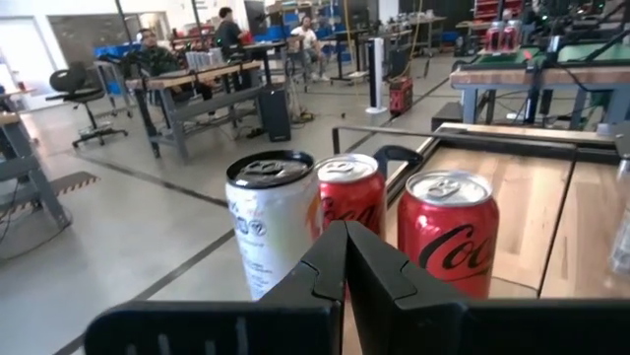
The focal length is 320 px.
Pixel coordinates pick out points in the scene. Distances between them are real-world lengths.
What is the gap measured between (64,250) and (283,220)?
8.384 ft

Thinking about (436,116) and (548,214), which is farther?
(436,116)

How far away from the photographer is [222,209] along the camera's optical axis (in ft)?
7.784

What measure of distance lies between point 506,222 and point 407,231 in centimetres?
31.5

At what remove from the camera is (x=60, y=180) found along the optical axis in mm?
3258

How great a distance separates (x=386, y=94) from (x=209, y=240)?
3.391m

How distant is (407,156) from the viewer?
0.620m

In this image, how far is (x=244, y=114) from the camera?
4.041 metres

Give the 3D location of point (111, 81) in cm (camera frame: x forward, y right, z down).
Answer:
(539.3, -350.4, -168.8)

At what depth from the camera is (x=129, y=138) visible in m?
4.406

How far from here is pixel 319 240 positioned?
0.291 feet

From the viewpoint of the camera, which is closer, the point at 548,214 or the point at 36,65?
the point at 548,214

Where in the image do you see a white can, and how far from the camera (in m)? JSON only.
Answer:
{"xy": [271, 232], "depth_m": 0.179}

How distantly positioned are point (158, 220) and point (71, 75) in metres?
3.836

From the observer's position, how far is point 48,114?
5351mm

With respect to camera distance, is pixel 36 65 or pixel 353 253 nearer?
pixel 353 253

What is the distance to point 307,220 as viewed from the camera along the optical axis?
18.5cm

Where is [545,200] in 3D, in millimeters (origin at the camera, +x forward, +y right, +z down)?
(485, 351, 31)
